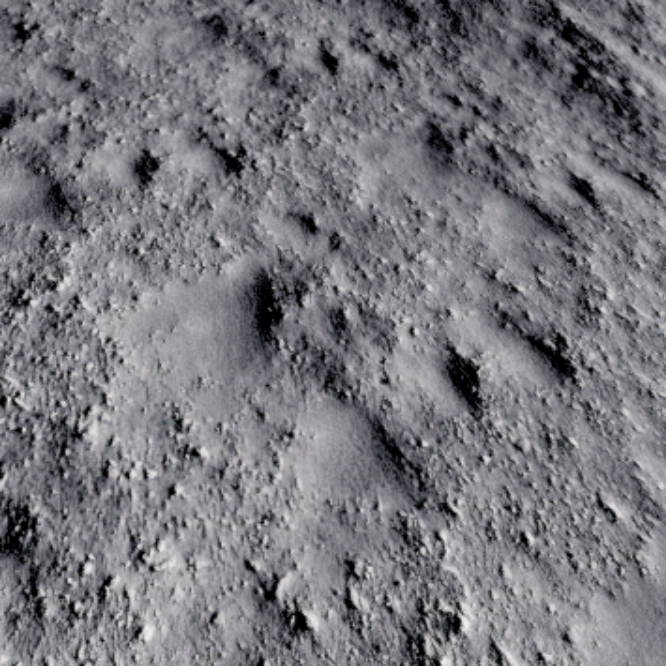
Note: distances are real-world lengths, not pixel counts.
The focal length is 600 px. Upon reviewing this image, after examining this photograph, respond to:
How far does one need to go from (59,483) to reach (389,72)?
312 inches

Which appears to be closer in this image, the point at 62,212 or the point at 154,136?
the point at 62,212

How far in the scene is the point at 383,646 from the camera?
4.34 metres

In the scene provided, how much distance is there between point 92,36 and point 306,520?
755 cm

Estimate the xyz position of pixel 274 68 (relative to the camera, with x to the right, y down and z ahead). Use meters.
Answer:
(-0.88, -4.05, 8.66)

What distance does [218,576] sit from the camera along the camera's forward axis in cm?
426

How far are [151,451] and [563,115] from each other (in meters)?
8.48

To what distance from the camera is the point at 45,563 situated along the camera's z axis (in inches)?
156

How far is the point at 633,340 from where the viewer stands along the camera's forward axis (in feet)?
22.5

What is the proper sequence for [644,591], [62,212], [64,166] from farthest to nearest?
[64,166] → [62,212] → [644,591]

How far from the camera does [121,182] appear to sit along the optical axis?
6356 mm

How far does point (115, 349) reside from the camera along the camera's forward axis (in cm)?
505

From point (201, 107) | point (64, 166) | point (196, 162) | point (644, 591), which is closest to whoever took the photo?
point (644, 591)

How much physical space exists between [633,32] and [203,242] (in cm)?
1120

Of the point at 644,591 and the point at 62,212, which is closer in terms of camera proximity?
the point at 644,591

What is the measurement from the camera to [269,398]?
520 cm

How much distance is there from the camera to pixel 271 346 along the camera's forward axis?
18.2 ft

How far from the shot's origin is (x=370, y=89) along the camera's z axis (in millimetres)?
8959

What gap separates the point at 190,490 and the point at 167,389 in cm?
86

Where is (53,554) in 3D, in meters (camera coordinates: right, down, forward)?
(-1.86, 1.44, 4.00)

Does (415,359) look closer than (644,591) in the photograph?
No

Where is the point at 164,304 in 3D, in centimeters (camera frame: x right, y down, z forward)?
(-159, -27, 549)

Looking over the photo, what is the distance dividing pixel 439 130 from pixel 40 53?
19.3ft
